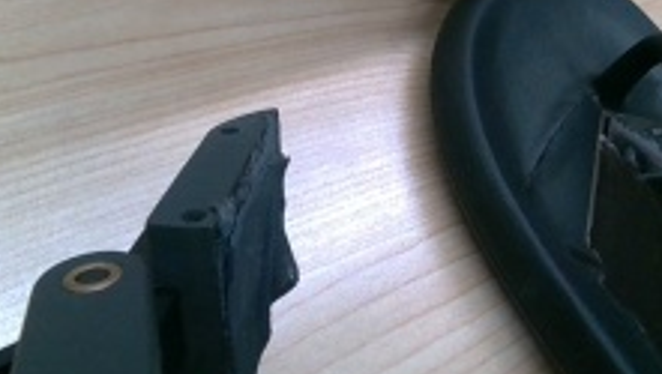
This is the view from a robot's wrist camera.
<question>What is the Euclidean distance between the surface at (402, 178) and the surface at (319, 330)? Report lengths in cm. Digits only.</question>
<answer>5.4</answer>
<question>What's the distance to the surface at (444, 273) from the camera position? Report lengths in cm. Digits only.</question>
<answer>18.8</answer>
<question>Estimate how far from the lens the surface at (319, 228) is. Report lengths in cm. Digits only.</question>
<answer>18.3</answer>
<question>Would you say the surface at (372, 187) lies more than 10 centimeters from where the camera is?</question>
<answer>Yes</answer>
